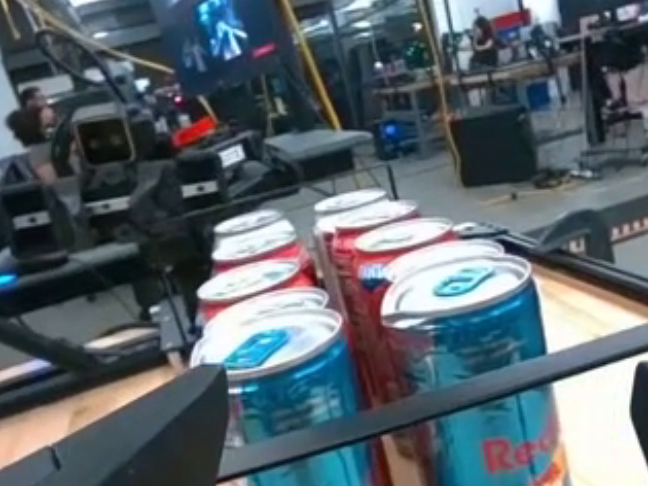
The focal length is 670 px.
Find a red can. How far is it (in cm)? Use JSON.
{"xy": [254, 279], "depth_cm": 33.9}
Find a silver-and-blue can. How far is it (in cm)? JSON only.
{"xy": [459, 309], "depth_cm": 21.5}
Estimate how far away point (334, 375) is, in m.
0.21
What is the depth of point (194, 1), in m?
1.31
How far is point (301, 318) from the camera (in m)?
0.23
